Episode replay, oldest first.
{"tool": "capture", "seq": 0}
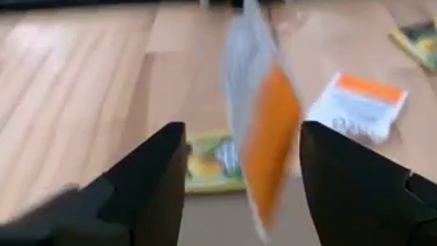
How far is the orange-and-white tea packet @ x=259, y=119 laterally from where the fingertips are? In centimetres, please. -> 0.6cm to the right
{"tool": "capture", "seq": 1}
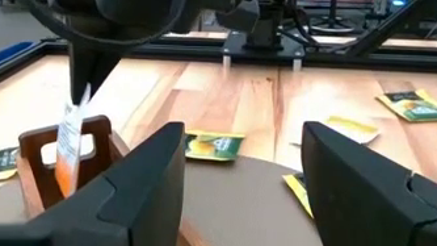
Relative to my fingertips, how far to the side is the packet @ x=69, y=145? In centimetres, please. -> 10.1cm to the left
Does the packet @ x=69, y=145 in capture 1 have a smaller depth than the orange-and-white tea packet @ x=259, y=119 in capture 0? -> nope
